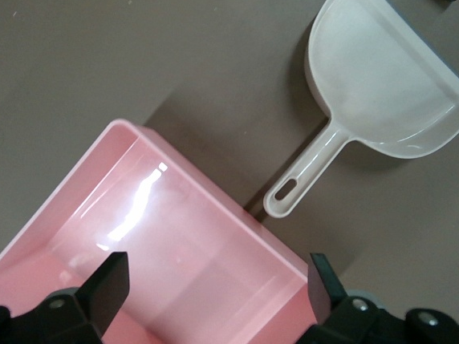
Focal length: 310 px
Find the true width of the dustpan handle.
roughly 0.03 m
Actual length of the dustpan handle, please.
roughly 0.13 m
